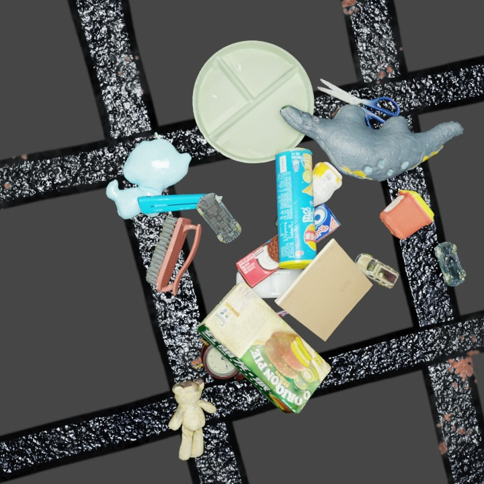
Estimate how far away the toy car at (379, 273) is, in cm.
121.5
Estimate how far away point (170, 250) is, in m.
1.122
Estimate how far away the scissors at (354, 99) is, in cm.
120.5
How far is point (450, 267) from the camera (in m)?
1.215
